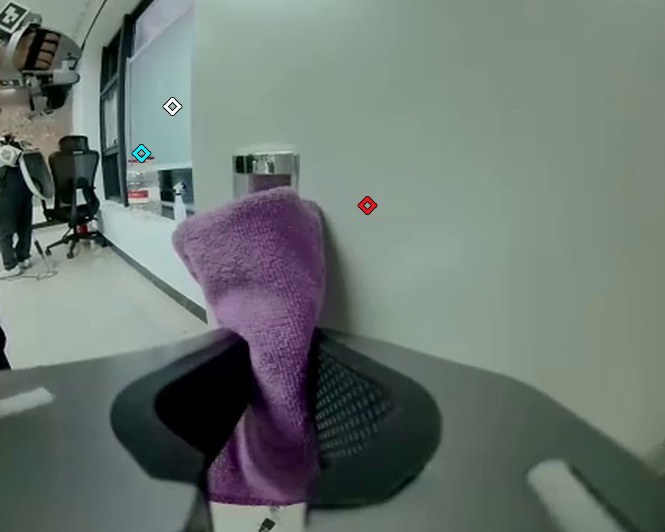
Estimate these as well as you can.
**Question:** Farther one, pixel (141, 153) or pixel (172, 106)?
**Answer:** Pixel (141, 153).

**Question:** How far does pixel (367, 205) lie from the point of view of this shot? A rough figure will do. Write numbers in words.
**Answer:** Ninety-nine millimetres.

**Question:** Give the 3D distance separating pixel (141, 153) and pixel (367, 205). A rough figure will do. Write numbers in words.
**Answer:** Two thousand five hundred thirty-five millimetres.

